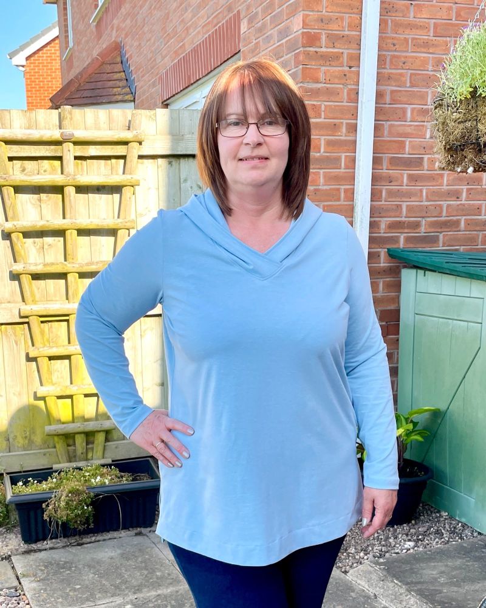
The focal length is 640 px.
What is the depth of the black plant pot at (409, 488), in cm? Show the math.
Edge pixels: (419, 462), (393, 526)
Physical span ≈ 37.5 cm
Span in pixels = sqrt((419 - 393)^2 + (526 - 462)^2) = 69 px
Distance = focal length * physical span / span in pixels = 640 * 37.5 / 69 = 347.8 cm
